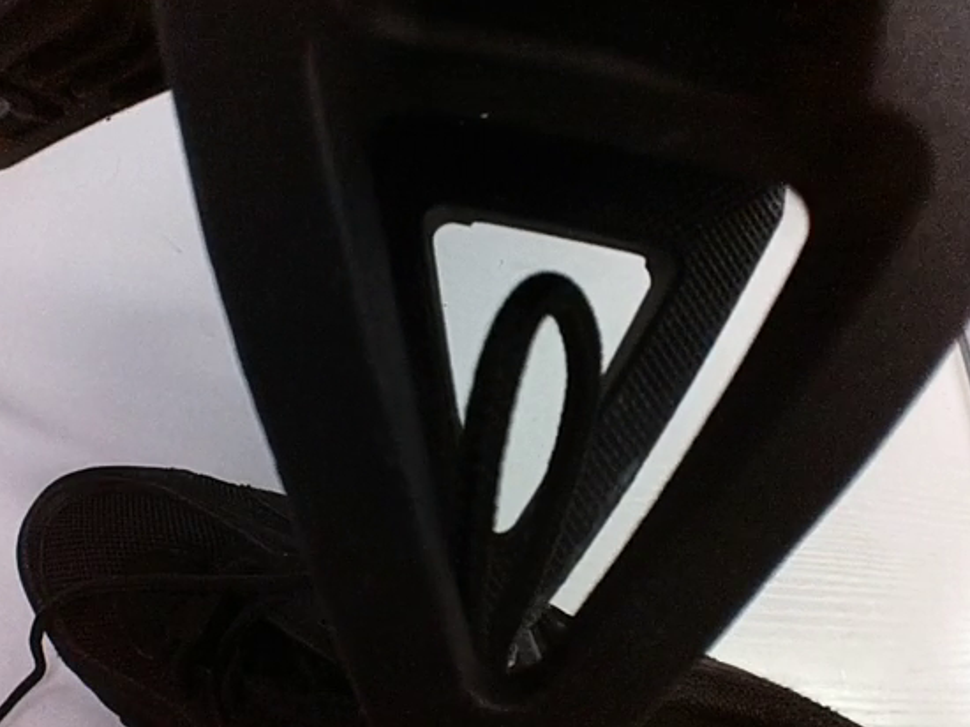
[INFO] end effector tip to the shoe near x=164, y=579 distance (millimetres): 92
